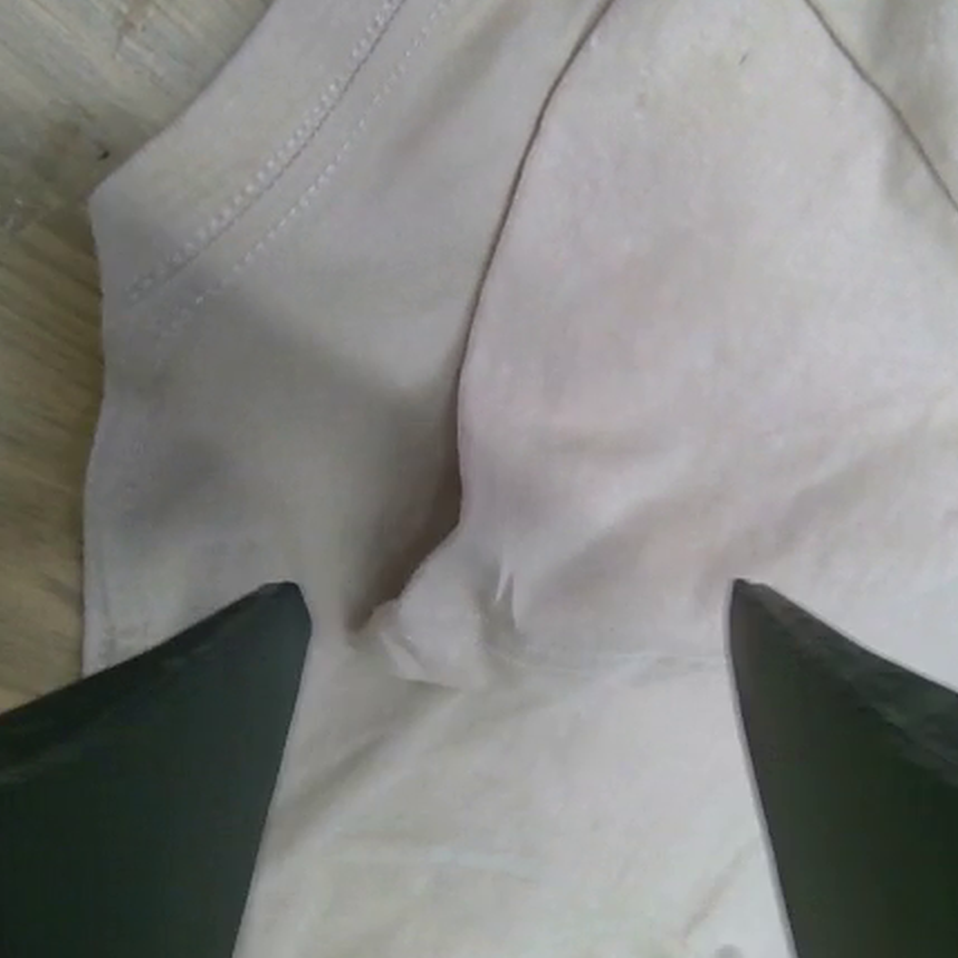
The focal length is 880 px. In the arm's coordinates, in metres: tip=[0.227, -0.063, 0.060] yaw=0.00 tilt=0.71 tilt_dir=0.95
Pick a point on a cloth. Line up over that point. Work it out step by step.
Cloth: at (552, 298)
Going straight down, the gripper lands at: (417, 510)
Gap right in the picture ≈ 0.032 m
Gap up in the picture ≈ 0.045 m
Picture right, in the arm's axes = (cos(yaw), sin(yaw)) = (cos(0.00), sin(0.00)) = (1.000, 0.000)
Picture up, in the arm's axes = (-sin(yaw), cos(yaw)) = (0.000, 1.000)
Move = gap right × picture right + gap up × picture up = 0.032 × (1.000, 0.000) + 0.045 × (0.000, 1.000) = (0.032, 0.045) m
Target = tip + move = (0.227, -0.063) + (0.032, 0.045) = (0.259, -0.018) m
Length of the move = √(0.032² + 0.045²) = 0.055 m
Lined up to begin with (within 0.02 m)? 0.055 ≥ 0.02, so no
